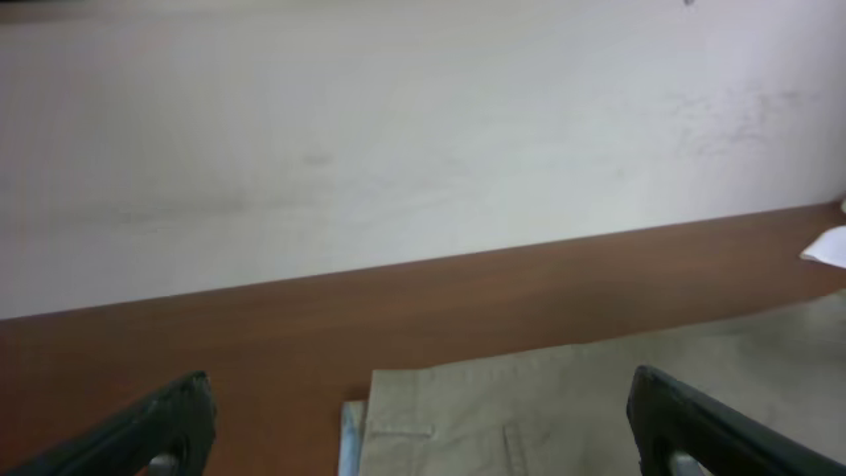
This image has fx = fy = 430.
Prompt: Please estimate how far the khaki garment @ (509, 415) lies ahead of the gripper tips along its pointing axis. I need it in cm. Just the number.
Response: 18.6

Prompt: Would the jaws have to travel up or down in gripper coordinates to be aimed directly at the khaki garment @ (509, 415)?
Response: down

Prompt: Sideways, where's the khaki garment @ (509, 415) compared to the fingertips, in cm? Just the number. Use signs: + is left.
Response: -7.1

